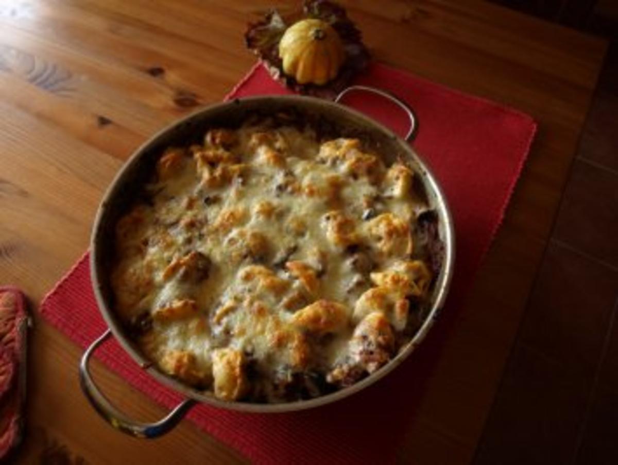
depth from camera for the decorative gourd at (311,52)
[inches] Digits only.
35.0
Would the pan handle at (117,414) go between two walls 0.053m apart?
No
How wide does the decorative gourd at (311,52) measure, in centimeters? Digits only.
6.7
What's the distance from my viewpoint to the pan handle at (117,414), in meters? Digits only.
0.680
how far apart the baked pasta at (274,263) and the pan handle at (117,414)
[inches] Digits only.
7.1
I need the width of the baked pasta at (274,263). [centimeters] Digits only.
27.5
